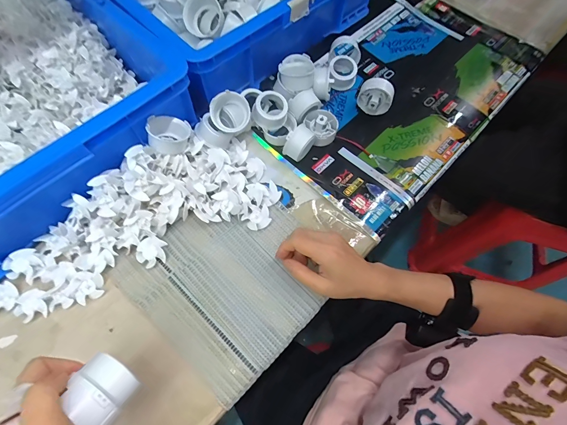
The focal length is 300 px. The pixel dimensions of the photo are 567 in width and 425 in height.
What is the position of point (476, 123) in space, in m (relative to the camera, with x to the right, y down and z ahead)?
(0.322, -0.149, 0.491)

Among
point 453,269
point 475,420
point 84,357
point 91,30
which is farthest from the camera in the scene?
point 453,269

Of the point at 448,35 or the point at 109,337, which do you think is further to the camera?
the point at 448,35

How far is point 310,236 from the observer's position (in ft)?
1.152

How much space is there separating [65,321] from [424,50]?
72.2 centimetres

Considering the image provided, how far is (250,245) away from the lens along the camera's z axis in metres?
0.401

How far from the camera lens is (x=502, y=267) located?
3.850 ft

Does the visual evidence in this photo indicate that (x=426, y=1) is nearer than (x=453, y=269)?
Yes

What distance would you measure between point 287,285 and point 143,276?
187 mm

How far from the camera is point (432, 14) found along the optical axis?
1.997ft

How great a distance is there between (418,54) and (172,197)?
20.55 inches

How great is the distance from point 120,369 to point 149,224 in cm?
18.4

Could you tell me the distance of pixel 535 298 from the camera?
33.2cm

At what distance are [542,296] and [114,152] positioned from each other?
1.770 ft

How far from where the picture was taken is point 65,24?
0.439m

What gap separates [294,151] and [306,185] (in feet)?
0.175

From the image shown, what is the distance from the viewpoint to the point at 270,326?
1.173 feet

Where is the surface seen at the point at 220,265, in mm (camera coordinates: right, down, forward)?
(-82, 70, 389)

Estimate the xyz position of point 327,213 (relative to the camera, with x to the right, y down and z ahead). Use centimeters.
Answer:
(6.2, 0.1, 42.3)

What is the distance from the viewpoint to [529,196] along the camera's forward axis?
653 millimetres

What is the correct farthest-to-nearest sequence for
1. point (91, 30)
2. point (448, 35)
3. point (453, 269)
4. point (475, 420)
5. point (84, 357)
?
point (453, 269)
point (448, 35)
point (91, 30)
point (84, 357)
point (475, 420)

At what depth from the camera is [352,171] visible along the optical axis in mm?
454

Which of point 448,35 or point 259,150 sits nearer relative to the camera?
point 259,150
